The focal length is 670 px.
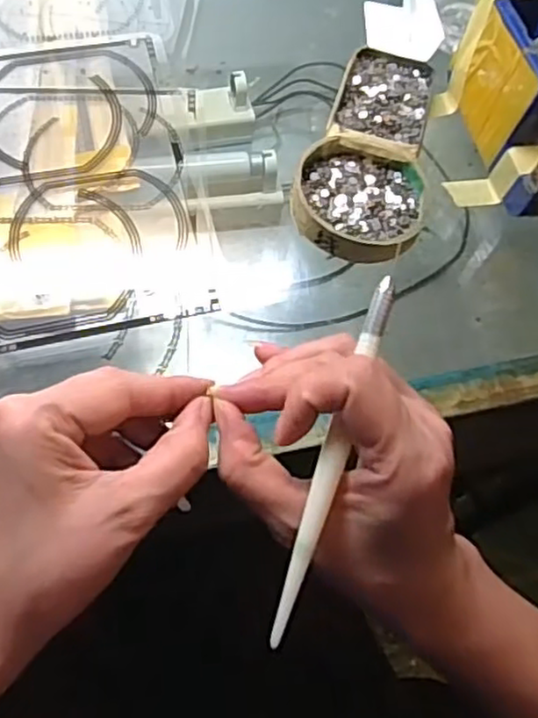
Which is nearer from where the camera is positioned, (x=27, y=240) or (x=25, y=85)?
(x=27, y=240)

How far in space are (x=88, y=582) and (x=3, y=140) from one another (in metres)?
0.279

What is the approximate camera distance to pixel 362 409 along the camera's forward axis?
0.251 meters

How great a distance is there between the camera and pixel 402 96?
1.480 ft

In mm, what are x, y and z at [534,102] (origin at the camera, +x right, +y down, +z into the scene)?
(156, -152, 388)

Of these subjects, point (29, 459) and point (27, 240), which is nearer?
point (29, 459)

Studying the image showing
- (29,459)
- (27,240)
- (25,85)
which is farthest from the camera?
(25,85)

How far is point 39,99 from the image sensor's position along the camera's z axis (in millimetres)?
414

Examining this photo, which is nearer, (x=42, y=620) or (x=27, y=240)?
(x=42, y=620)

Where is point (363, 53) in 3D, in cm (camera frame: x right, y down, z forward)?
(7.0, -22.2, 46.3)

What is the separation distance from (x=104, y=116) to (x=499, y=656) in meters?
0.351

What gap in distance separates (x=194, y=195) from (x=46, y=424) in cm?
19.1

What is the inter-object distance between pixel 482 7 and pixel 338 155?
0.134m

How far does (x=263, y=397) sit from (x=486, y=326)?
37.6 centimetres

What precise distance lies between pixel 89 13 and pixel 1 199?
0.595ft

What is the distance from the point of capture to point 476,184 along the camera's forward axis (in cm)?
44.2

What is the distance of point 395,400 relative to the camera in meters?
0.256

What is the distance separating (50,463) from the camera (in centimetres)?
24.4

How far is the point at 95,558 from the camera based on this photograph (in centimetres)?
24.7

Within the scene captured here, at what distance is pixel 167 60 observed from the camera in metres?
0.440

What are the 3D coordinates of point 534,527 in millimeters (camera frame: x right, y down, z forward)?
(424, 253, 1239)

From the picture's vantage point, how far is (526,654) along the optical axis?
12.18 inches

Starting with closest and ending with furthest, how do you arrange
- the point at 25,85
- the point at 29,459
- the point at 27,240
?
the point at 29,459 < the point at 27,240 < the point at 25,85
